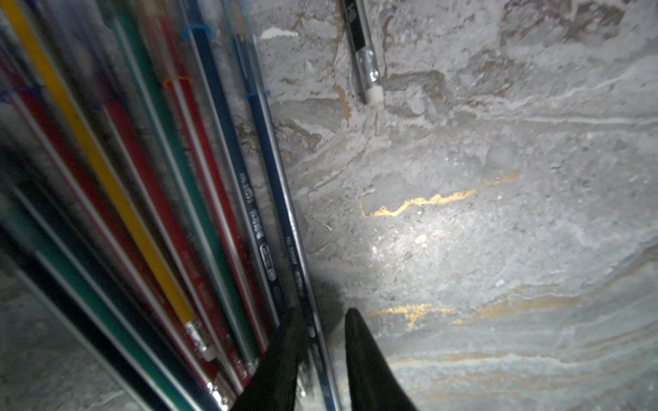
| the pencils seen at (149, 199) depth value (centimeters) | 9.1 |
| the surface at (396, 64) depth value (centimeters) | 9.1 |
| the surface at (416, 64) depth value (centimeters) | 9.2 |
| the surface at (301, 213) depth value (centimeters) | 9.7 |
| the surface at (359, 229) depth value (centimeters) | 9.8 |
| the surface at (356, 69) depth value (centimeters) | 9.1 |
